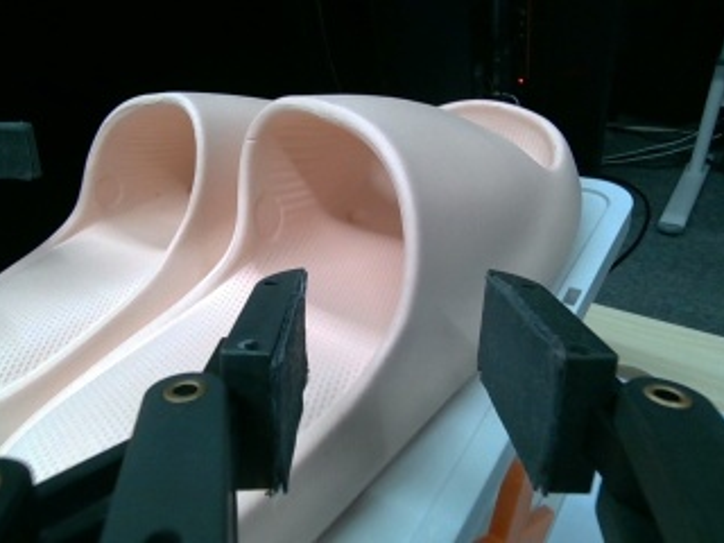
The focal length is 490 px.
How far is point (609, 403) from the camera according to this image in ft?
0.225

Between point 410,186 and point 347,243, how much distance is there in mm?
75

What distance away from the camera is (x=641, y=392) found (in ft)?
0.214

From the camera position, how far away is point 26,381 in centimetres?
15.5

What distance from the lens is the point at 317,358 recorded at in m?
0.142

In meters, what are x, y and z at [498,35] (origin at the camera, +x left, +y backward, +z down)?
(-0.466, -1.689, -0.808)

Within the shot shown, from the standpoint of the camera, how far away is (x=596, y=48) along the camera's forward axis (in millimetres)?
1369

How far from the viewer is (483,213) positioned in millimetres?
153

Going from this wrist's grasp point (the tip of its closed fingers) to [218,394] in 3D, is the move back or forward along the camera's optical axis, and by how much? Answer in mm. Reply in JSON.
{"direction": "back", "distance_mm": 43}

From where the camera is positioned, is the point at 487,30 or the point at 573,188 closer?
the point at 573,188

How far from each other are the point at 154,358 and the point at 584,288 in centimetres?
15.1

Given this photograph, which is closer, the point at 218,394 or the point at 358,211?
the point at 218,394

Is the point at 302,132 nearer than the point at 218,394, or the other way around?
the point at 218,394

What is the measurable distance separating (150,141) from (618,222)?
0.721 ft

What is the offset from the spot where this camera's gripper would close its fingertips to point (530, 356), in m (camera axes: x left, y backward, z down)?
(-0.020, 0.037, 0.006)

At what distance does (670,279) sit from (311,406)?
1513mm

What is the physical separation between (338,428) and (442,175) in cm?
7.6

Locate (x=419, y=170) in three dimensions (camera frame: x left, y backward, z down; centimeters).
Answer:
(-1.6, -13.7, -2.8)

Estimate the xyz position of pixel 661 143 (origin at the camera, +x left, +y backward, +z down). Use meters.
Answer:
(-1.119, -1.865, -0.478)

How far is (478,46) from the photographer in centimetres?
154.4

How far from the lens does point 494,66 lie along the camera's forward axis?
1.743 metres

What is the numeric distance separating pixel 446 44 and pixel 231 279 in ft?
4.930

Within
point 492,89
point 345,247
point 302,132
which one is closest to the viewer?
point 302,132

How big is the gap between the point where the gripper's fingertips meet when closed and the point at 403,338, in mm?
23

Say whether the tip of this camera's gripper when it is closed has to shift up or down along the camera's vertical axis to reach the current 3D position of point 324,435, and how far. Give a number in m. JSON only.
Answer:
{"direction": "down", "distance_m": 0.034}

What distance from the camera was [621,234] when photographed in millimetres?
212

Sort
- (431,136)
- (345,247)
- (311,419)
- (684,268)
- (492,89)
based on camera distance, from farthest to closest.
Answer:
(492,89) → (684,268) → (345,247) → (431,136) → (311,419)
